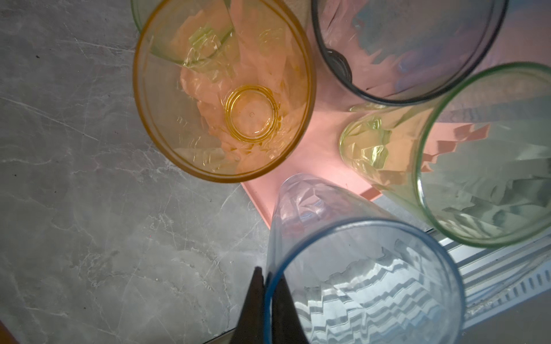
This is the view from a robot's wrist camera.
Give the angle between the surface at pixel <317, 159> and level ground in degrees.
0°

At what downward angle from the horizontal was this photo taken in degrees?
80°

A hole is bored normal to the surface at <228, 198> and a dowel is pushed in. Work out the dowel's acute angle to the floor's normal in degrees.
0°

